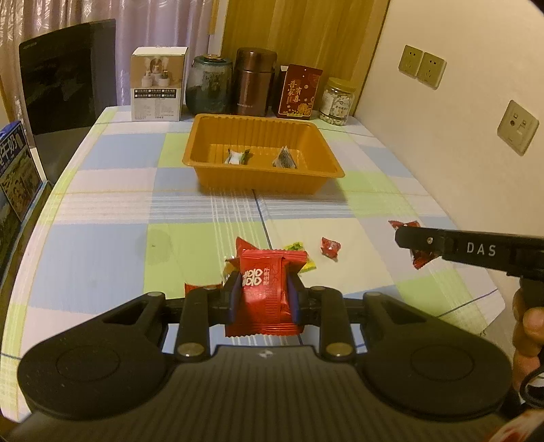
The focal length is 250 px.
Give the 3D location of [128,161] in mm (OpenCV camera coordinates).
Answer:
(-278, -108, 450)

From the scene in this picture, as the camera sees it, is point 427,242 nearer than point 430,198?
Yes

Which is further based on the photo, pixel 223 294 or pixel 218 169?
pixel 218 169

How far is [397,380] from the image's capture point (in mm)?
45

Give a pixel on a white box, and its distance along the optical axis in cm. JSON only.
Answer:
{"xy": [158, 85], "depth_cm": 52.3}

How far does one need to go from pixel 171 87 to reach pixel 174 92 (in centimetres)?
1.7

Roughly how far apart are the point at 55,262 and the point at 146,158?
27.8 cm

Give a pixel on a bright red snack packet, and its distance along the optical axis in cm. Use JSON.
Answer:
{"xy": [264, 292], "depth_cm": 13.6}

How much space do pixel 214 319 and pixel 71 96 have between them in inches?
36.46

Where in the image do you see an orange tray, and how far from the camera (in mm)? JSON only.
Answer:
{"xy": [262, 177], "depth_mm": 419}

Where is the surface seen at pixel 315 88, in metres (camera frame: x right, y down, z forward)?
(0.145, -0.369, 0.670)

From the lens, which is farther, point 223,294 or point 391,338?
point 223,294

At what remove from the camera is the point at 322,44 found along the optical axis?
65.1 centimetres

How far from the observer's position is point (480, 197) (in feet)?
1.391

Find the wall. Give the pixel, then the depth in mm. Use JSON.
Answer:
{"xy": [459, 136], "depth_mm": 463}

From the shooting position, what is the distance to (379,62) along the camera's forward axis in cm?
68.4

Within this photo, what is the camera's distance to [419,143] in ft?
1.962

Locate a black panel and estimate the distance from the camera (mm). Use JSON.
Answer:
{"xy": [68, 75], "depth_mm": 543}

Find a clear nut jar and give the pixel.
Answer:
[338,102]

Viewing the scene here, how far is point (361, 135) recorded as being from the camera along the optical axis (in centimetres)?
74.8

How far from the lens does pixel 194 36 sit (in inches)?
45.35

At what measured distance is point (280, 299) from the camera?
133 mm

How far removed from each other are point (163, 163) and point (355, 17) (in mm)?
729
